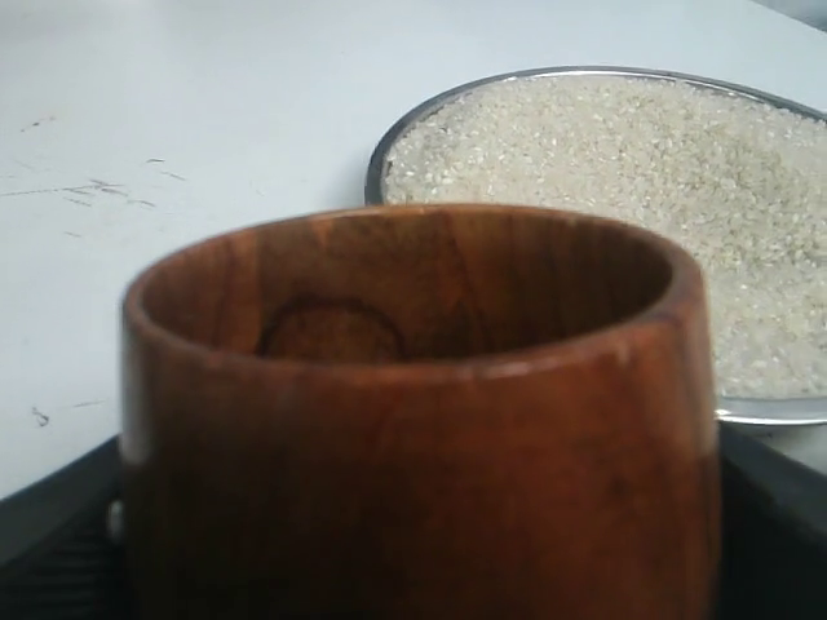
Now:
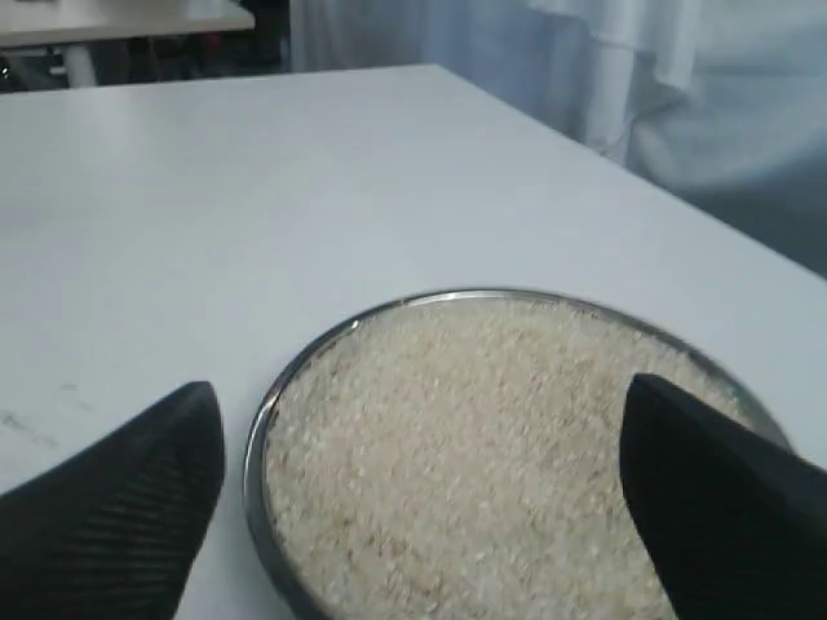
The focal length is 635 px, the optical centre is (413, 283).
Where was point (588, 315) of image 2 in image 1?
[708, 92]
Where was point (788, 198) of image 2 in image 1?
out of view
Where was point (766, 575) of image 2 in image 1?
on the gripper
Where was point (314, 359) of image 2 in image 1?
[419, 122]
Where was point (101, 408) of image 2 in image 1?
[193, 177]
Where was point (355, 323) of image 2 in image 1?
[458, 91]
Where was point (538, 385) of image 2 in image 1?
[664, 149]
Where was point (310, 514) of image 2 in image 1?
hidden
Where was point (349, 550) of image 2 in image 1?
hidden
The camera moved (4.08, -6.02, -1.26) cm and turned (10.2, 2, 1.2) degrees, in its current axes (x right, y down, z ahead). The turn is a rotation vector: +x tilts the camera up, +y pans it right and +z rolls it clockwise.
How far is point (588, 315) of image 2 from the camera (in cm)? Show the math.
In image 1: (708, 92)
Lens distortion: small
Without the rotation = (708, 92) rotated by (-10.2, -2, -1.2) degrees = (669, 207)
Parallax in y = 207 - 315 = -108 px
Pixels from centre = 207 - 283 = -76 px
Depth = (focal length × move down - pixels from centre × move ahead) / parallax = (635 × (-6.02) - (-76) × (-1.26)) / (-108) = (-3822.7 - 95.76) / (-108) = -3918.46 / (-108) = 36.3 cm
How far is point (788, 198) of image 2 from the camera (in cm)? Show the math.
In image 1: out of view, so can't triangulate
Depth ≈ 70.5 cm
